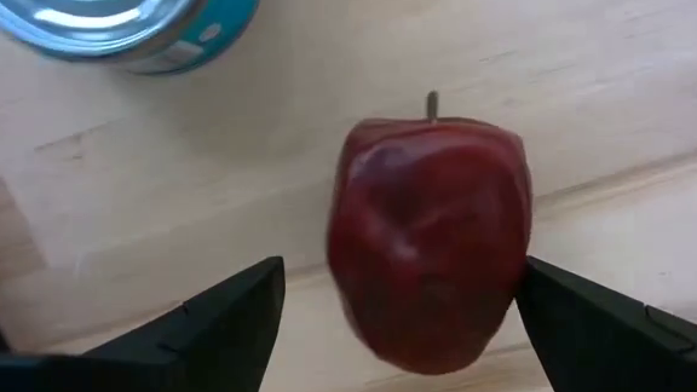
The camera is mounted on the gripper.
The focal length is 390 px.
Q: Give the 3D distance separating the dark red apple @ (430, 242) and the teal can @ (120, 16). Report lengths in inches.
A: 3.9
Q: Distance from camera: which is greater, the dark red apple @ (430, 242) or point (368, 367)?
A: point (368, 367)
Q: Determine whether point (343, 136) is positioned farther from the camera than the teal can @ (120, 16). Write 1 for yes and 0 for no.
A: 1
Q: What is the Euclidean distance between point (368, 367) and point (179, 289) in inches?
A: 3.3
